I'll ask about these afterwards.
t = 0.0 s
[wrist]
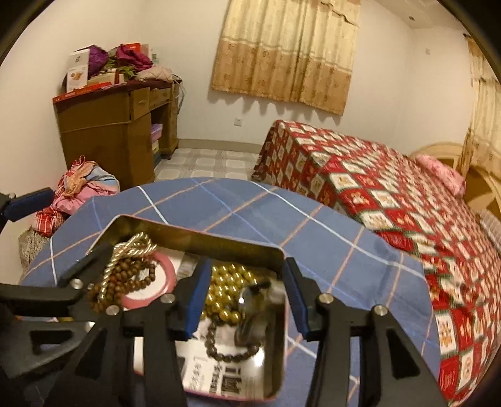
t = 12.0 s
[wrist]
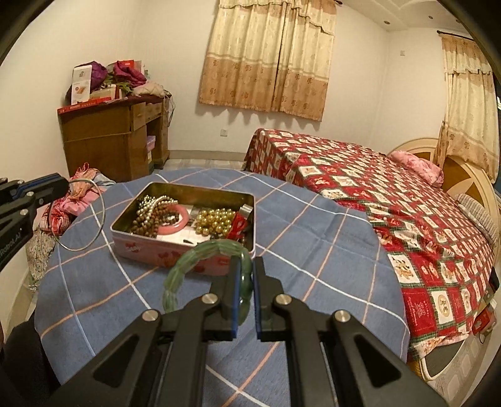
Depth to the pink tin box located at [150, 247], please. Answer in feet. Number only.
0.7
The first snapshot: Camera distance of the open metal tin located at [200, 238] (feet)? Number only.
0.7
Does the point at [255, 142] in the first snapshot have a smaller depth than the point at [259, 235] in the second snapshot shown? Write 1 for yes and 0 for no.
0
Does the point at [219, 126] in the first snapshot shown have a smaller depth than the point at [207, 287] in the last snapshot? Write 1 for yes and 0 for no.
0
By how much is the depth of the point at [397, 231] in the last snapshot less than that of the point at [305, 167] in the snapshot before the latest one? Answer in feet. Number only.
1.2
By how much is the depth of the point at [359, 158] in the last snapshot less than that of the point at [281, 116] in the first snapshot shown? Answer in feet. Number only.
3.0
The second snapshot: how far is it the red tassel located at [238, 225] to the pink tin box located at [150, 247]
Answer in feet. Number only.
0.4
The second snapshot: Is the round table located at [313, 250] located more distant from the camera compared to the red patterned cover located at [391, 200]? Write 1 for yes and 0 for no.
0
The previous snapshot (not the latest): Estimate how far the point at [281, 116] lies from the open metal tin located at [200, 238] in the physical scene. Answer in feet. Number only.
7.1
